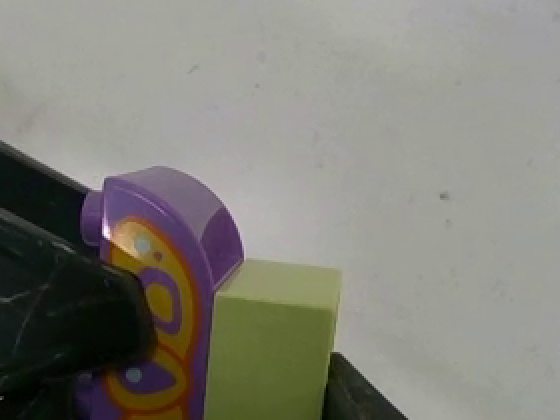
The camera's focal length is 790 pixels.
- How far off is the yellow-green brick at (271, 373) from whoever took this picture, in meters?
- 0.123 m
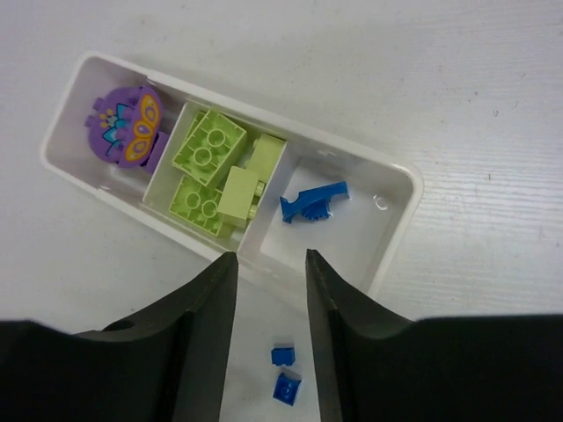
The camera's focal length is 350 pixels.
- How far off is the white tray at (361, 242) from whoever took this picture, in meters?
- 0.245 m
